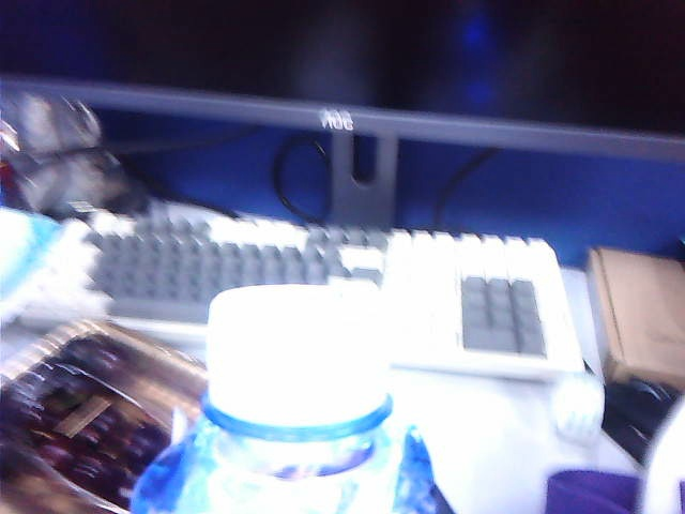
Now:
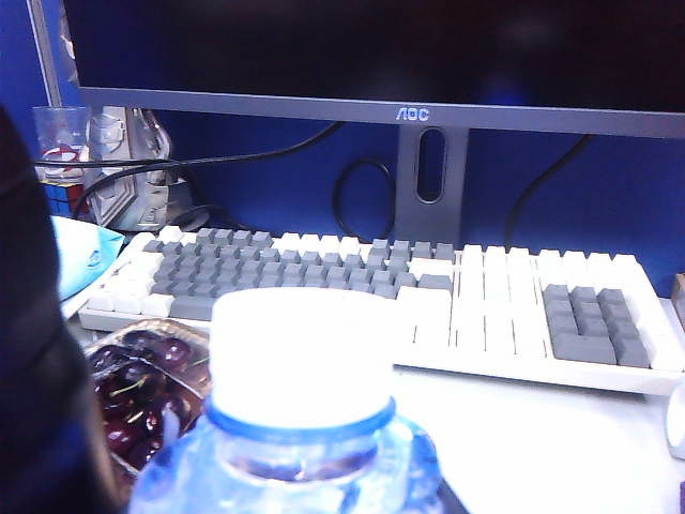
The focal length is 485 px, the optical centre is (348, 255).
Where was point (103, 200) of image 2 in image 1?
[36, 188]
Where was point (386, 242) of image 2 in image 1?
[322, 231]
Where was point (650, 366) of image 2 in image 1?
[545, 357]
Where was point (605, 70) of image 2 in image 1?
[515, 88]
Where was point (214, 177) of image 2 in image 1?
[151, 154]
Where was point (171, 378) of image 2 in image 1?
[109, 388]
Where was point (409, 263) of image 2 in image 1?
[342, 255]
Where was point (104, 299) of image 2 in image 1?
[43, 301]
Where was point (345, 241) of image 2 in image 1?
[282, 232]
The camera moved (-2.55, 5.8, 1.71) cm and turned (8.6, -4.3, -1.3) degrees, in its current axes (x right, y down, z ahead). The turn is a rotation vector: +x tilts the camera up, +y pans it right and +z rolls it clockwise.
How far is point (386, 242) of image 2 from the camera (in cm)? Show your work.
Match in image 1: (322, 231)
Lens distortion: small
Corrected for the turn = (322, 231) rotated by (-8.6, 4.3, 1.3) degrees = (358, 304)
Shift in y = 304 - 242 = 62 px
Pixels from centre = 304 - 255 = 49 px
Depth = (focal length * move down - pixels from centre * move ahead) / shift = (485 * 5.8 - 49 * 1.71) / 62 = (2813 - 83.79) / 62 = 2729.21 / 62 = 44.0 cm
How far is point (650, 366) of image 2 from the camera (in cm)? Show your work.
Match in image 1: (545, 357)
Lens distortion: small
Corrected for the turn = (545, 357) rotated by (-8.6, 4.3, 1.3) degrees = (596, 447)
Shift in y = 447 - 366 = 81 px
Pixels from centre = 447 - 255 = 192 px
Depth = (focal length * move down - pixels from centre * move ahead) / shift = (485 * 5.8 - 192 * 1.71) / 81 = (2813 - 328.32) / 81 = 2484.68 / 81 = 30.7 cm
